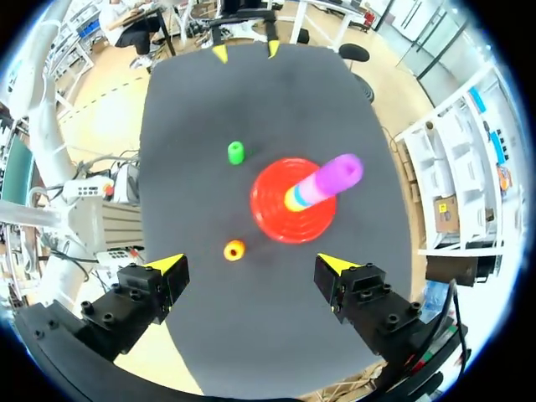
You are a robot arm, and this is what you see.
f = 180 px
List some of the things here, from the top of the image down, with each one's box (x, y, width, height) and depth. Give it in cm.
green cylinder: [228, 141, 17, 24], 31.7 cm
cardboard box: [397, 143, 13, 20], 116.8 cm
red plate: [250, 158, 87, 86], 32.2 cm
yellow ring: [284, 187, 22, 25], 30.3 cm
orange ring: [224, 240, 21, 21], 29.1 cm

